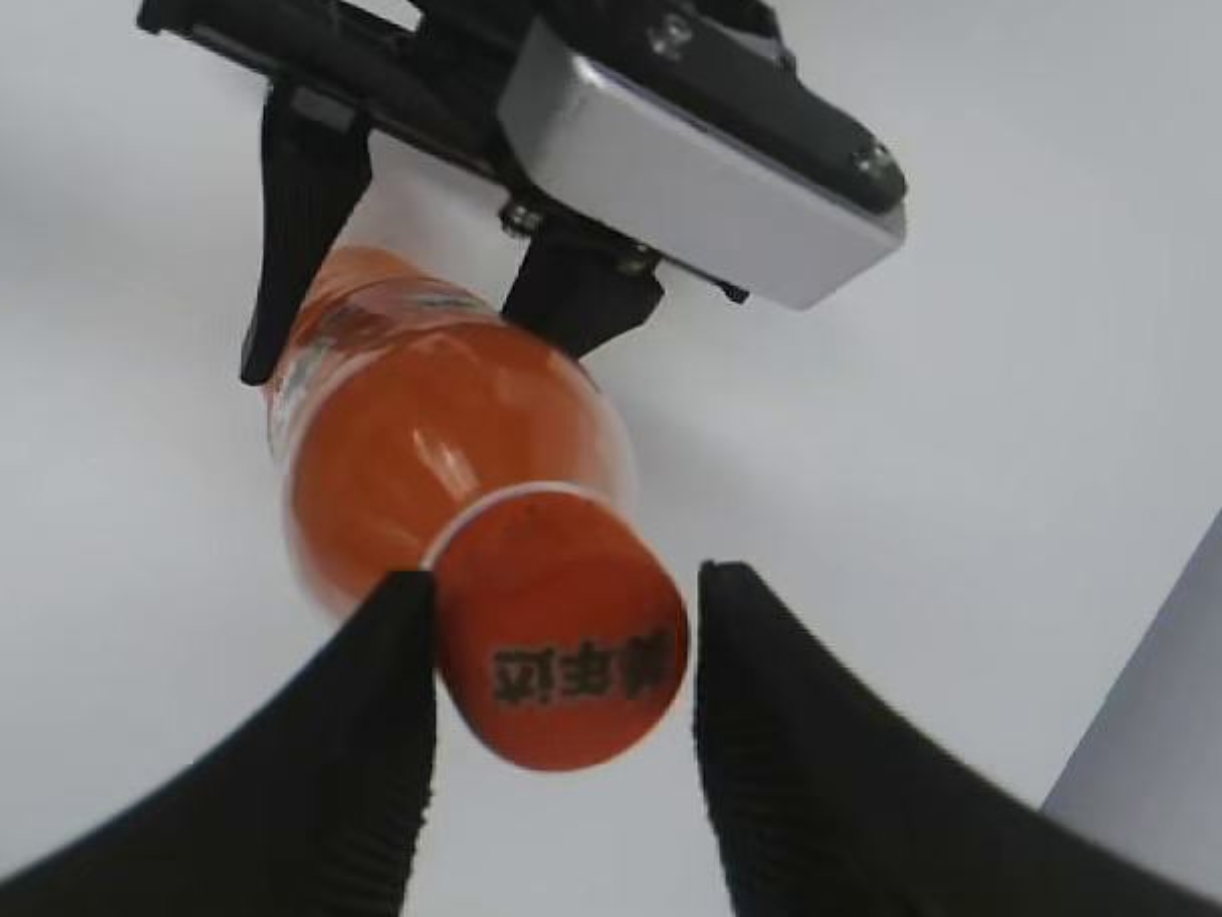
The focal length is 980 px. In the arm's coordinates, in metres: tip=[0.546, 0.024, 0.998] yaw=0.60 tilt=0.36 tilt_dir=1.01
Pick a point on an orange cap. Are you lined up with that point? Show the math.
Orange cap: pixel (557, 656)
Where the gripper would land: (574, 644)
Gap right in the picture ≈ -0.005 m
Gap up in the picture ≈ 0.005 m
Picture right, in the arm's axes = (cos(yaw), sin(yaw)) = (cos(0.60), sin(0.60)) = (0.825, 0.565)
Picture up, in the arm's axes = (-sin(yaw), cos(yaw)) = (-0.565, 0.825)
Move = gap right × picture right + gap up × picture up = -0.005 × (0.825, 0.565) + 0.005 × (-0.565, 0.825) = (-0.007, 0.001) m
New position = tip + move = (0.546, 0.024) + (-0.007, 0.001) = (0.539, 0.025) m
Length of the move = √((-0.007)² + 0.001²) = 0.007 m
Lined up (within 0.02 m)? 0.007 < 0.02, so yes
